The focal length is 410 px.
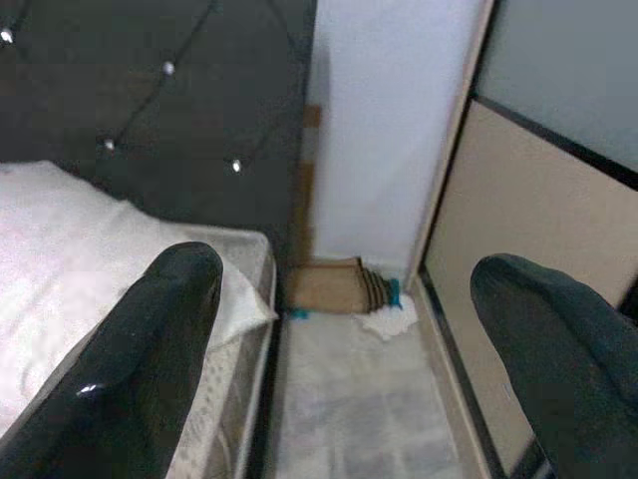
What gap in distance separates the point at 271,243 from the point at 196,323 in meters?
0.877

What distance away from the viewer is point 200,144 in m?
0.850

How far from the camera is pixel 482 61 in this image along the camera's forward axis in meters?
1.122

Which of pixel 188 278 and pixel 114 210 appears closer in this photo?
pixel 188 278

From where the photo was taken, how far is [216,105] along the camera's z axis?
0.821 meters

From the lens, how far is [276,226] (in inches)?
36.87

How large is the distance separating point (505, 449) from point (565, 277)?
86.4 centimetres

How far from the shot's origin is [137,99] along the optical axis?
812mm

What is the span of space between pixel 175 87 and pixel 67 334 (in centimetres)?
53.3

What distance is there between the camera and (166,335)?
68mm

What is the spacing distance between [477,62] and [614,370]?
48.82 inches

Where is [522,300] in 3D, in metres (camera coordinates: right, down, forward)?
(0.041, 0.013, 0.083)

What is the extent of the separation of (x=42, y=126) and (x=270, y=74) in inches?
18.87

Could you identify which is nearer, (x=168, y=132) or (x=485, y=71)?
(x=168, y=132)

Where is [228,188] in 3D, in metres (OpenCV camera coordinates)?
(-0.204, -0.113, 0.892)

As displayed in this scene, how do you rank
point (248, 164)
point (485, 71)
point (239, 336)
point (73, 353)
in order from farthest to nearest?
point (485, 71)
point (248, 164)
point (239, 336)
point (73, 353)

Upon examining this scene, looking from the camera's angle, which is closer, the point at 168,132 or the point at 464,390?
the point at 168,132

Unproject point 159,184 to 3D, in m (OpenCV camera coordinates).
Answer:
(-0.352, -0.121, 0.884)

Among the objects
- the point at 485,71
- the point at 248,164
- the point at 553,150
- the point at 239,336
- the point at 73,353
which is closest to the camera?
the point at 73,353

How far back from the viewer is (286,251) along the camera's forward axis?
0.979m

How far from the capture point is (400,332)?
126.9cm

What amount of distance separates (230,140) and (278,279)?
35.6 cm

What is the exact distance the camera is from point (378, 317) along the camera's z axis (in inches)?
51.49
